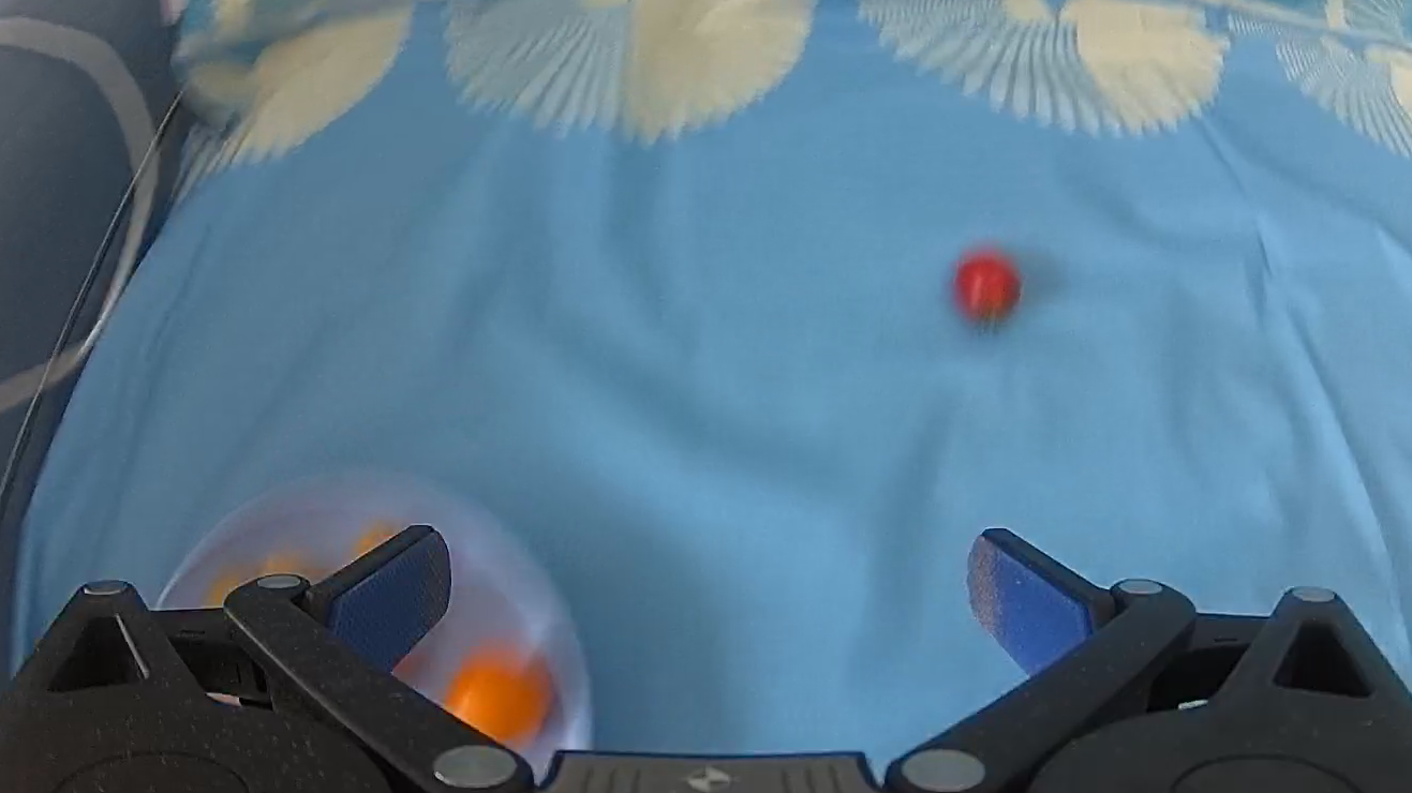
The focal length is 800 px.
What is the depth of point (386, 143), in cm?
43.0
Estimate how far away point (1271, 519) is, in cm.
27.3
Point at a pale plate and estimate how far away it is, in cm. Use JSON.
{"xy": [566, 656], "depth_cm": 25.0}
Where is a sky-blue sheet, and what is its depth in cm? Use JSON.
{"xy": [738, 399], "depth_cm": 32.7}
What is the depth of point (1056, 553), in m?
0.28
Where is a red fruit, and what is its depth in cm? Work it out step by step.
Location: (986, 281)
Opposite edges: (986, 248), (986, 325)
Size in the image = 325 - 248 = 77 px
Real size ≈ 3.4 cm
Depth = focal length × real size / size in the image = 800 × 3.4 / 77 = 35.3 cm
